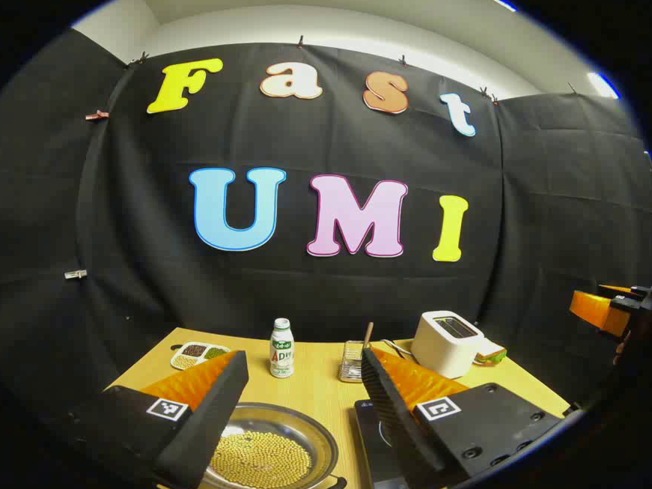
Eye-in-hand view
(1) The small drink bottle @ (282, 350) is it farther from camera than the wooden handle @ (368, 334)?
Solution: no
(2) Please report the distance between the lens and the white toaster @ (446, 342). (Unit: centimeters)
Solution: around 51.0 cm
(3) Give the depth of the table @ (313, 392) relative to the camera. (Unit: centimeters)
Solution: around 51.7 cm
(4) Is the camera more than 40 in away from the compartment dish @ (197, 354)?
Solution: no
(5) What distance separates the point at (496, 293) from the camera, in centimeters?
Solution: around 92.1 cm
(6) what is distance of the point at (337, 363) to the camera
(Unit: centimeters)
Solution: around 66.3 cm
